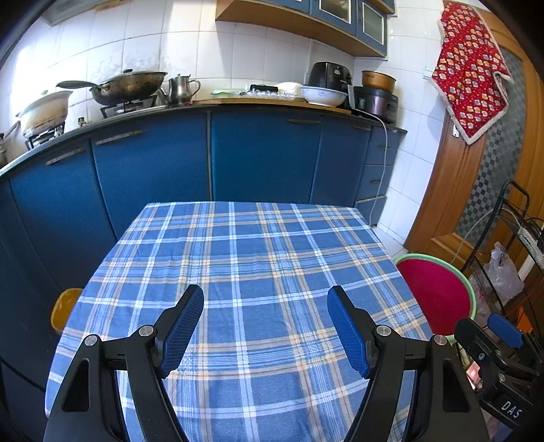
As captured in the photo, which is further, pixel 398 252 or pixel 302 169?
pixel 398 252

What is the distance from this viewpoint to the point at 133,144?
48.7 cm

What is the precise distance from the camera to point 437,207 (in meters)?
0.972

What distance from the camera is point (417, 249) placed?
1167mm

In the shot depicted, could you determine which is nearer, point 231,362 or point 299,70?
point 231,362

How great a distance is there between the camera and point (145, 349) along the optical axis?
60mm

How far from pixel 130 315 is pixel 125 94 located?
721mm

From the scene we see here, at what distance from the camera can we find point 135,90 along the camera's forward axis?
0.503 metres

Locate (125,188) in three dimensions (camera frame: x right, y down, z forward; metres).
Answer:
(-0.447, -0.138, 0.543)

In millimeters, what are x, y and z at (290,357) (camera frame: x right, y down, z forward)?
(28, 149, 219)

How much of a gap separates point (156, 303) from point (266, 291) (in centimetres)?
16.7

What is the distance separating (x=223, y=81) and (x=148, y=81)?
52.0 centimetres

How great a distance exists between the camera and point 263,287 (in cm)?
31.0

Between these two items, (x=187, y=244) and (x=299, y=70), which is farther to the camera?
(x=299, y=70)

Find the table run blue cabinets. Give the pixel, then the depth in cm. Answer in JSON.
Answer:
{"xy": [265, 153], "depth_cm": 72.9}

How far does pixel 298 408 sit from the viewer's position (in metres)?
0.164

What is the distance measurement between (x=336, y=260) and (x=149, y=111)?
2.004 ft

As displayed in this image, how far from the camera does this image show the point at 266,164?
0.762 m

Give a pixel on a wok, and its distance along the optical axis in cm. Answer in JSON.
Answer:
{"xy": [129, 86], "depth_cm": 47.3}

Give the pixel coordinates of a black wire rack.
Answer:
[515, 236]
